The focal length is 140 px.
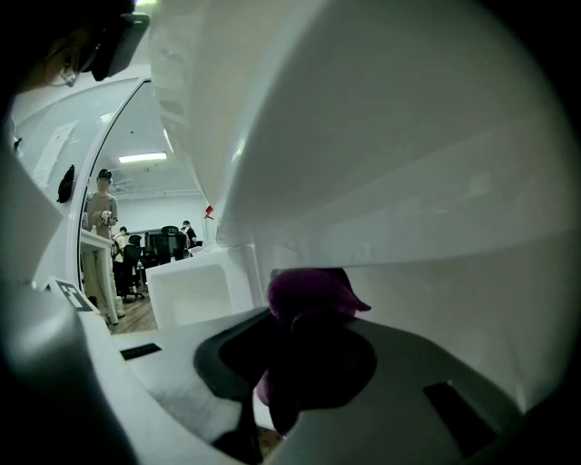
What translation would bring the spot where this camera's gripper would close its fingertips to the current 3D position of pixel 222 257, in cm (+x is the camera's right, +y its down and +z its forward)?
(-7.0, -2.6, 3.9)

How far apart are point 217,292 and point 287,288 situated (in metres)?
0.16

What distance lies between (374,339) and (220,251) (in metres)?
0.16

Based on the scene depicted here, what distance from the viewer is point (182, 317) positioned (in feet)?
0.70

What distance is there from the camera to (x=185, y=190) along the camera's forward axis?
347.7cm

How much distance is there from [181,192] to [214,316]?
4.76 meters

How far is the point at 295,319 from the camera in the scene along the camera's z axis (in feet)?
0.27

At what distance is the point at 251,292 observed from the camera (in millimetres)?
134

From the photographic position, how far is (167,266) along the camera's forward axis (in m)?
0.18

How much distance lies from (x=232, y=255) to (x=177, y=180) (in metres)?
4.49

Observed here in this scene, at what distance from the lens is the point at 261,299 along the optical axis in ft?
0.44

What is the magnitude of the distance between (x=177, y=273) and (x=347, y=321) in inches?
9.83

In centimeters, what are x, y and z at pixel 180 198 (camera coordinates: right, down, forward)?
(-332.7, -107.0, 340.3)

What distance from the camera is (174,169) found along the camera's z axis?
2.70 metres

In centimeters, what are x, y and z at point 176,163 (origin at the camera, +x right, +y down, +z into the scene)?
(-283.6, -174.1, 259.9)

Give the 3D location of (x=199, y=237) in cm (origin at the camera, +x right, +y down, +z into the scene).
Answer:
(-262.9, 10.1, 351.4)

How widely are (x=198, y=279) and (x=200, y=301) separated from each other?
0.04m

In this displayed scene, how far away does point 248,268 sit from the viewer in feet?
0.45

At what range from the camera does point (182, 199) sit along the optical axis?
3.44 meters
